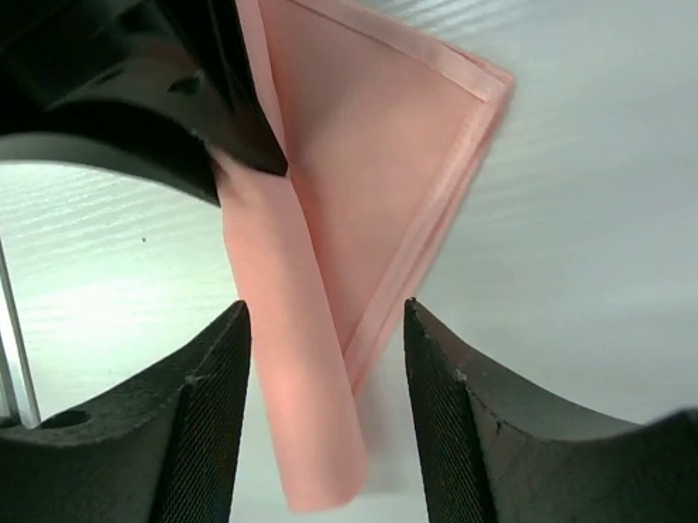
Which would the camera see as farther away: the surface at <385, 2> or the surface at <508, 516>?
[A] the surface at <385, 2> [B] the surface at <508, 516>
A
Which would the camera see as farther away: the surface at <664, 358> or the surface at <327, 296>?
[A] the surface at <327, 296> [B] the surface at <664, 358>
A
Need depth of the surface at <255, 331> from the camera.
[A] 8.1 inches [B] 13.1 inches
A
From the surface at <664, 358>, how far is the surface at <508, 516>?
[A] 6.0 inches [B] 24.2 inches [C] 48.8 inches [D] 12.0 inches
A
Determine the distance from the surface at <236, 271> to the surface at <247, 271>.
0.3 inches
Determine whether the surface at <236, 271> is positioned at a distance of less than 20 inches from the camera.
[A] No [B] Yes
B
Estimate the distance that separates the surface at <385, 2> and the surface at <327, 296>.
[A] 4.5 inches [B] 2.8 inches
A
